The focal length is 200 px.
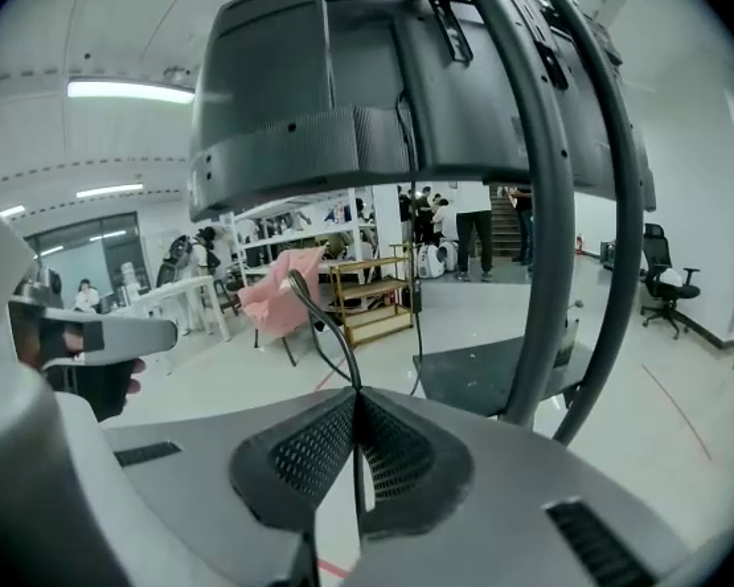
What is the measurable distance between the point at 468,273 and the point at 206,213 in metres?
2.473

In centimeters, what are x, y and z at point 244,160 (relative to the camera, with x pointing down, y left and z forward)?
(-19.1, 17.6, 22.6)

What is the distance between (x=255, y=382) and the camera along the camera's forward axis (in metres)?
1.312

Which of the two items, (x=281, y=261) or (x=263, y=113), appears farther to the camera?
(x=281, y=261)

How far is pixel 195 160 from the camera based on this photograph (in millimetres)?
244

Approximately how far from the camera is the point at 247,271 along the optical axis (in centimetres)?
254.8

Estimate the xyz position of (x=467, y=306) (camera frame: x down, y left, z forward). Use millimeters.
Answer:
(148, -1154, 2171)

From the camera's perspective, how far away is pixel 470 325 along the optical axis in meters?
1.791

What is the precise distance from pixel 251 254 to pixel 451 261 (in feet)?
9.918

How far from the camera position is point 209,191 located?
24.3cm

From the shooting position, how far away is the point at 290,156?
0.224m

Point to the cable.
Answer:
(319, 316)

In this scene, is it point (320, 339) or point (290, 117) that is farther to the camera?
point (320, 339)

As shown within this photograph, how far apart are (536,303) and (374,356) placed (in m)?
1.426

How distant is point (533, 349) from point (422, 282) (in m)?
2.182

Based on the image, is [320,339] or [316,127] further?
[320,339]

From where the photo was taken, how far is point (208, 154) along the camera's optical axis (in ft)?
0.751

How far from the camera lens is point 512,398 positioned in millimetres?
249
